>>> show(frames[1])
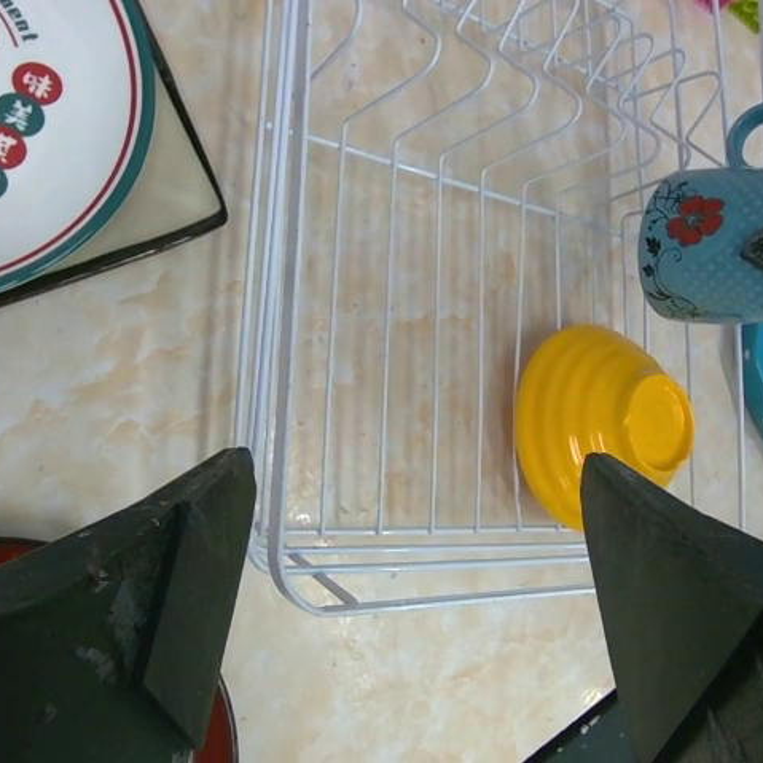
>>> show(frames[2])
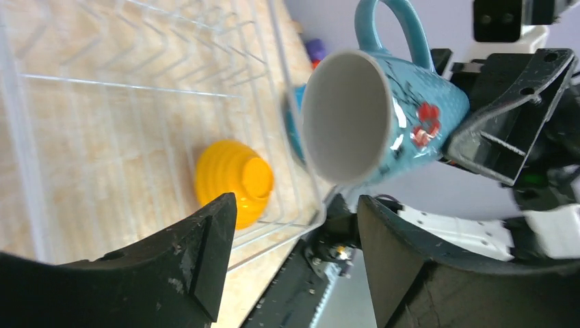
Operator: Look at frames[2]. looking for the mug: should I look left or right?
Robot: right
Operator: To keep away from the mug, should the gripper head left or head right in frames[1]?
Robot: left
